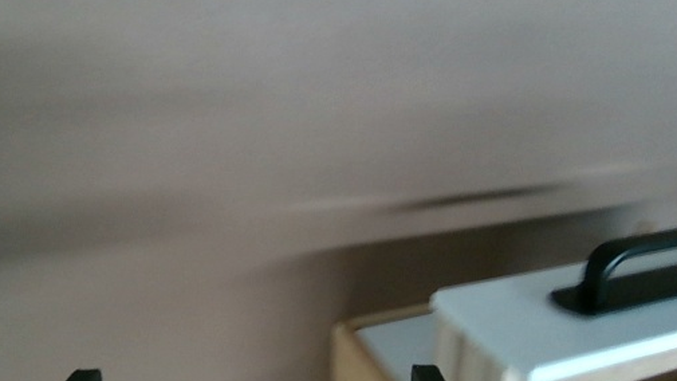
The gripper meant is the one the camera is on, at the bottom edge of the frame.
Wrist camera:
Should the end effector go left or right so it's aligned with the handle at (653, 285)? right
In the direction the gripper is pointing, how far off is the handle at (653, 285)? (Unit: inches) approx. 4.3 in
